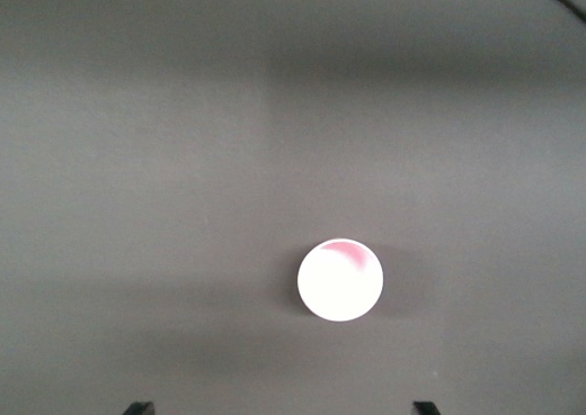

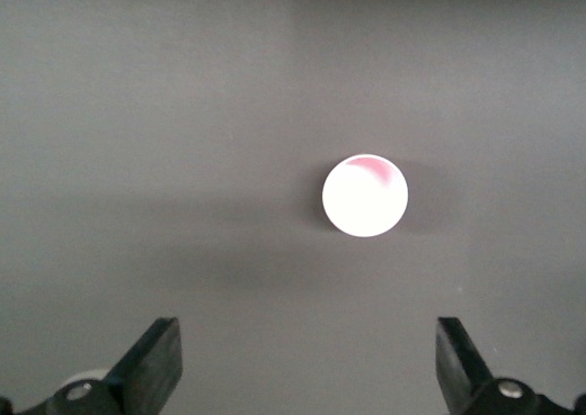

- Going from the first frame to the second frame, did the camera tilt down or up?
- down
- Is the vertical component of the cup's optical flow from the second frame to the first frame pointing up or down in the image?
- down
